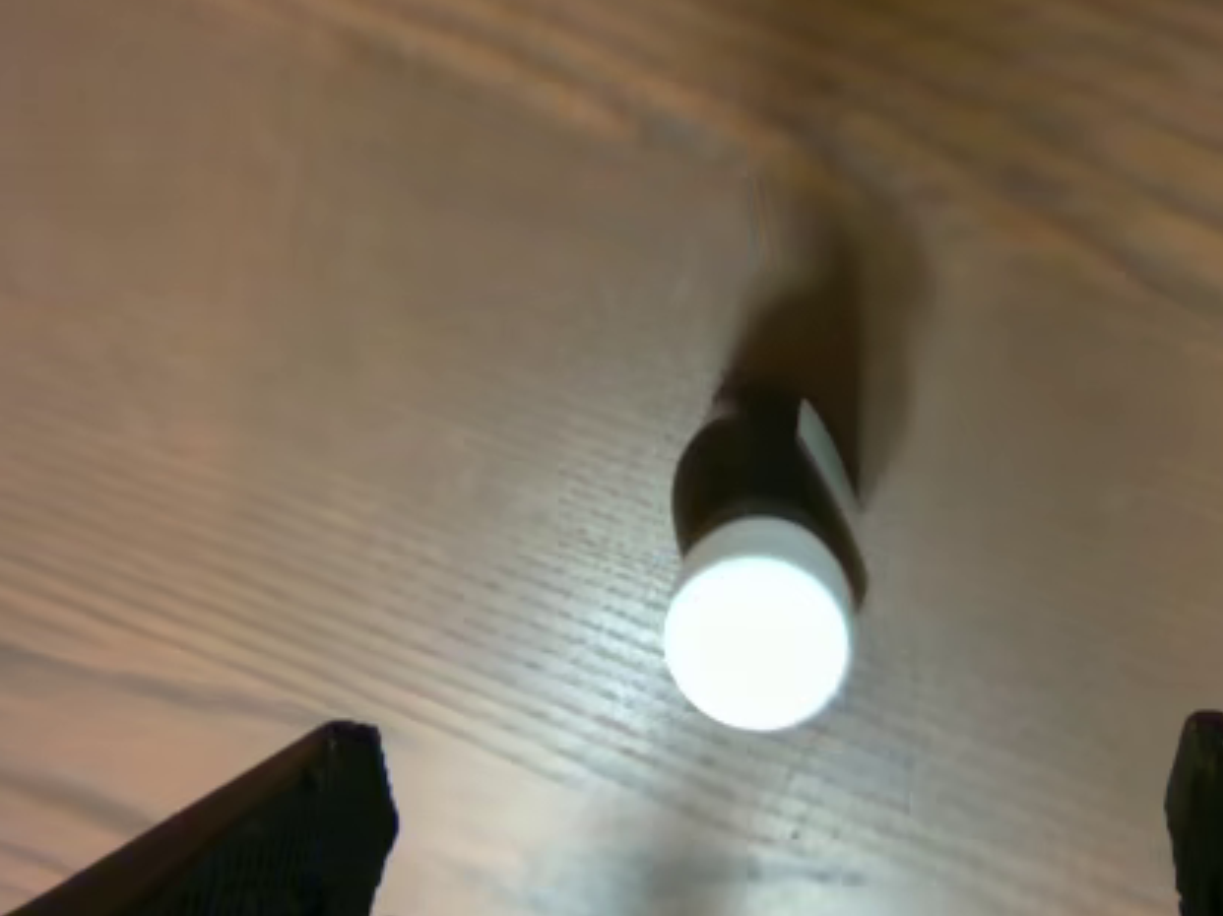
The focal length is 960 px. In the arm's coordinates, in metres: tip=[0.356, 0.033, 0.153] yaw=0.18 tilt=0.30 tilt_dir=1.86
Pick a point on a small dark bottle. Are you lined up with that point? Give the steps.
Small dark bottle: at (769, 589)
Spot straight below the gripper: (759, 596)
Gap right in the picture: about 0.001 m
Gap up in the picture: about 0.001 m
Picture right, in the arm's axes = (cos(yaw), sin(yaw)) = (cos(0.18), sin(0.18)) = (0.984, 0.179)
Picture up, in the arm's axes = (-sin(yaw), cos(yaw)) = (-0.179, 0.984)
Move = gap right * picture right + gap up * picture up = 0.001 * (0.984, 0.179) + 0.001 * (-0.179, 0.984) = (0.001, 0.001) m
Target = tip + move = (0.356, 0.033) + (0.001, 0.001) = (0.357, 0.034) m
Distance to move = sqrt(0.001^2 + 0.001^2) = 0.001 m
Lined up (within 0.02 m)? 0.001 < 0.02, so yes
